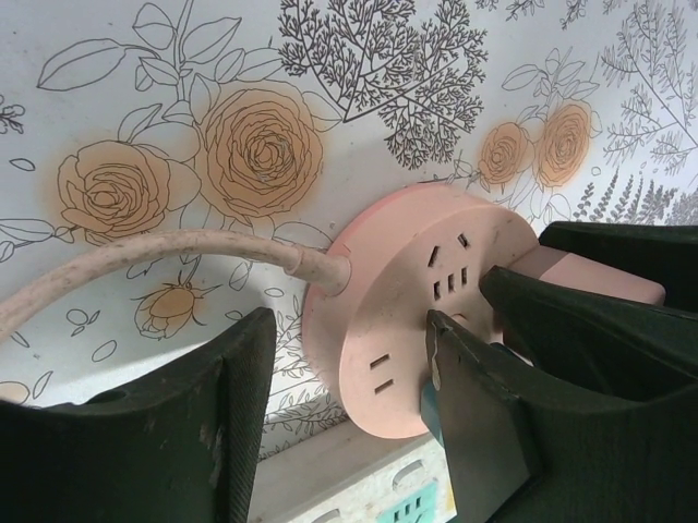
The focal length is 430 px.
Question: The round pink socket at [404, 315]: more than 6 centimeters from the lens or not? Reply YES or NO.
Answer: YES

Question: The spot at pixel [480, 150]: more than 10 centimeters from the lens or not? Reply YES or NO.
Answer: YES

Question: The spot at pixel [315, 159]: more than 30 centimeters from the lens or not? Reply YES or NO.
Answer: NO

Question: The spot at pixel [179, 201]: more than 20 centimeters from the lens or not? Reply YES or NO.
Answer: NO

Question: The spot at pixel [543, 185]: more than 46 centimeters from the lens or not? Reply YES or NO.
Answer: NO

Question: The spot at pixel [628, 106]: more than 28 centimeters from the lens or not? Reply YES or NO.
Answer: NO

